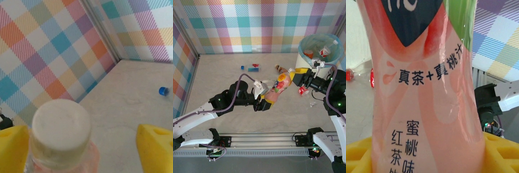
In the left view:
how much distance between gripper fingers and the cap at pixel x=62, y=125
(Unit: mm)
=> 16
